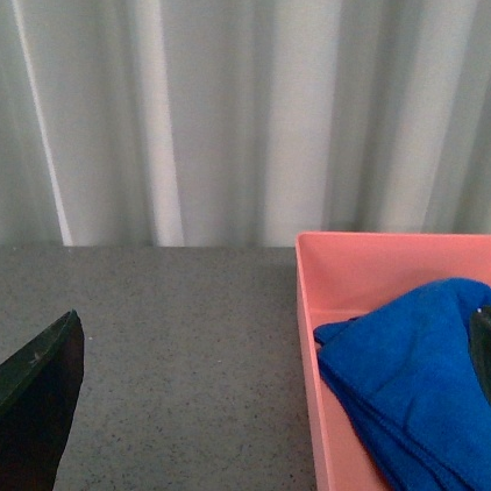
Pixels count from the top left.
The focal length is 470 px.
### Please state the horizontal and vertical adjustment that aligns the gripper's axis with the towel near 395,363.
13.8 centimetres to the right, then 24.5 centimetres down

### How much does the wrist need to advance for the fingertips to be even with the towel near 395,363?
21.2 centimetres

